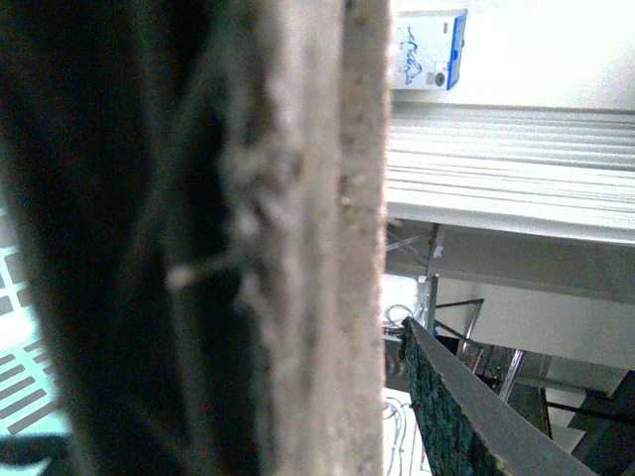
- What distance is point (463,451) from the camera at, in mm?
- 70 mm from the camera.
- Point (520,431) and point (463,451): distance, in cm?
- My estimate is 1.0 cm.
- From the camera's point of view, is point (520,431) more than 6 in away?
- no
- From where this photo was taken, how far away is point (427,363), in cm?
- About 8.6 cm.
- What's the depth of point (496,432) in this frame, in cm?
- Its depth is about 6.6 cm.
